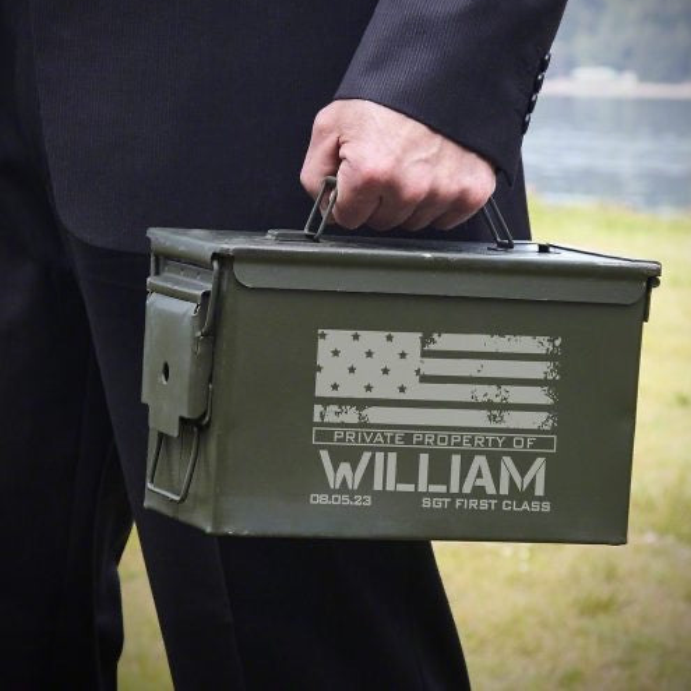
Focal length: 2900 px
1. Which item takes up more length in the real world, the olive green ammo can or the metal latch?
The olive green ammo can
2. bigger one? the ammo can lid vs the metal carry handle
The ammo can lid
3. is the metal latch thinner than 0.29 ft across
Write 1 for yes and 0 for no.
1
